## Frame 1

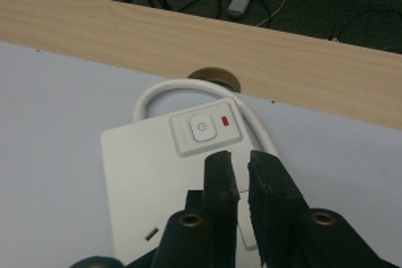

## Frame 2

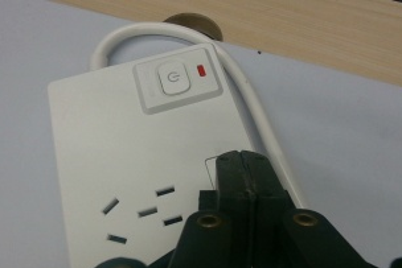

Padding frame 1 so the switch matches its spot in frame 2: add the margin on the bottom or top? Bottom.
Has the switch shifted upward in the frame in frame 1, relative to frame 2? No.
